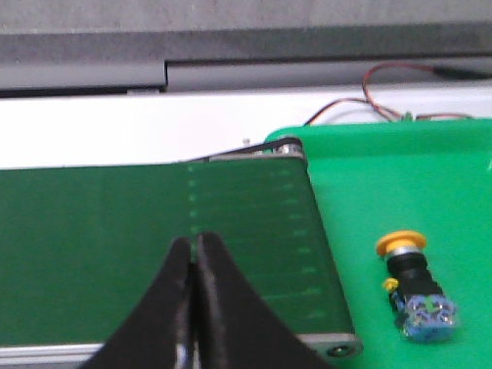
How far should you strafe to line up with the green tray near 431,177 (millimetres)? A rough figure will do.
Answer: right 220 millimeters
Still short of the green tray near 431,177 after the jaws advance 600 millimeters straight ahead?
Answer: no
